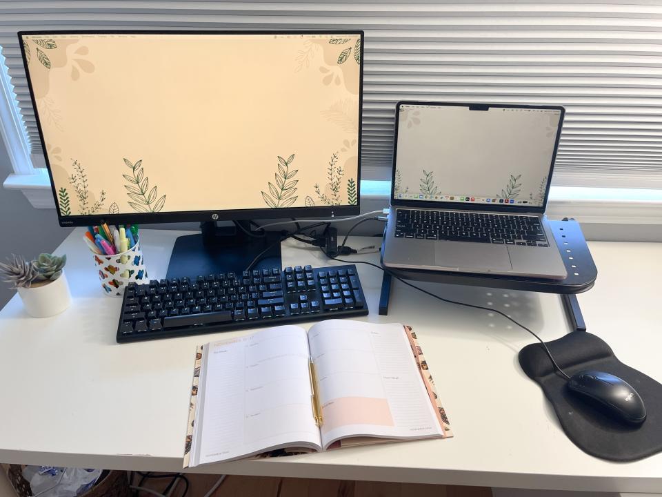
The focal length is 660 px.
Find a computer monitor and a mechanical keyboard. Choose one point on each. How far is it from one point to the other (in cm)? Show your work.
Computer monitor: at (198, 124), depth ~ 112.0 cm
Mechanical keyboard: at (239, 301), depth ~ 110.2 cm
Difference across the image ~ 30.9 cm
Depth difference = 112.0 - 110.2 = 1.8 cm
Distance = sqrt(difference across the image**2 + depth difference**2) = sqrt(30.9**2 + 1.8**2) = 31.0 cm
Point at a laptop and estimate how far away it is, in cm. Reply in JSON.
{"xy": [473, 190], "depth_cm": 124.0}
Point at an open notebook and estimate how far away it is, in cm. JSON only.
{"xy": [310, 392], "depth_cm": 96.0}
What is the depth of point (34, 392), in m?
0.977
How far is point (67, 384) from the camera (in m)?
0.989
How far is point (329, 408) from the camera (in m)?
0.934
